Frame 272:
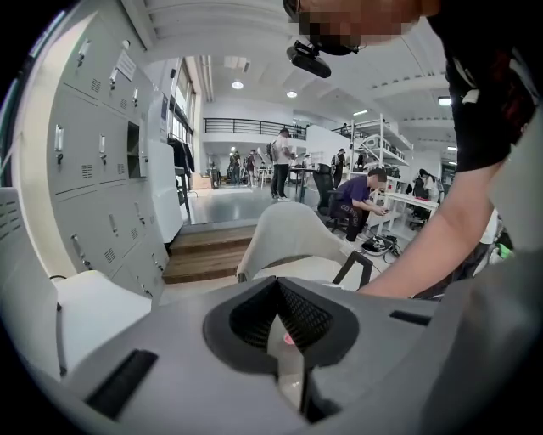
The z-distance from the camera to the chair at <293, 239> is 0.60m.
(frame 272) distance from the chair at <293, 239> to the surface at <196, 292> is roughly 0.95m
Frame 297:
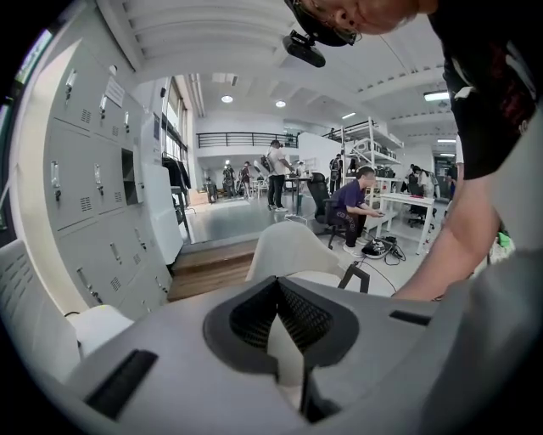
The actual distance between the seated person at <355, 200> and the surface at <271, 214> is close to 1.66m.
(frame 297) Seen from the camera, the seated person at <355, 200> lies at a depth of 1.46m.
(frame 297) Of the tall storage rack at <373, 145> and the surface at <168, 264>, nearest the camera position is the surface at <168, 264>.
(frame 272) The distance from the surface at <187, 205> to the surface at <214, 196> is 1.12m.
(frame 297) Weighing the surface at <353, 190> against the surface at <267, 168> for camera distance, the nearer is the surface at <353, 190>.
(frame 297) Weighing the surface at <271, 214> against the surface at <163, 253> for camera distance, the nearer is the surface at <163, 253>.
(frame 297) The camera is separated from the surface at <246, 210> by 3.21m.
